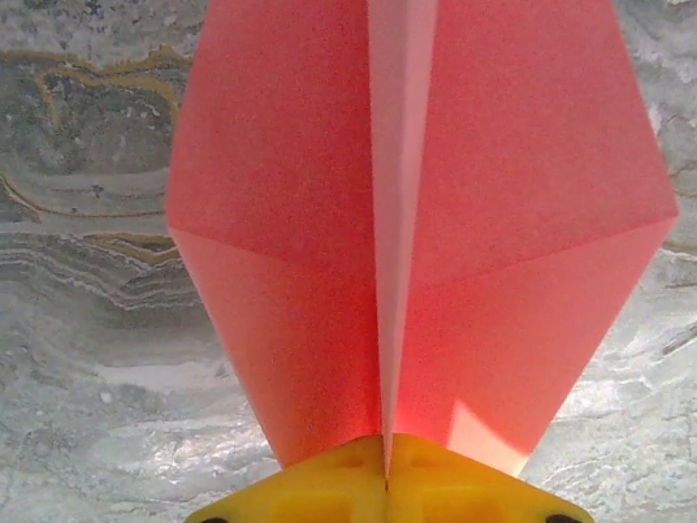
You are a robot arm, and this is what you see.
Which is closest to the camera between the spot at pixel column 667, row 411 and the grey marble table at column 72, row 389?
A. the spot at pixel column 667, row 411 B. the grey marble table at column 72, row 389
B
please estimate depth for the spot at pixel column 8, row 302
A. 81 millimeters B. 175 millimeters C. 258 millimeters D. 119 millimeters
D
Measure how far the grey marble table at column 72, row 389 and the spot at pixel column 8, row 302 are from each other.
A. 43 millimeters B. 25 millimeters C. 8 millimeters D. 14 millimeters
B
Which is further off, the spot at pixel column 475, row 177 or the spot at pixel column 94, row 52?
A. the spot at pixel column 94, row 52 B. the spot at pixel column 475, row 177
A
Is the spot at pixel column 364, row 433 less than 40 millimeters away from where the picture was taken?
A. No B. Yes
A
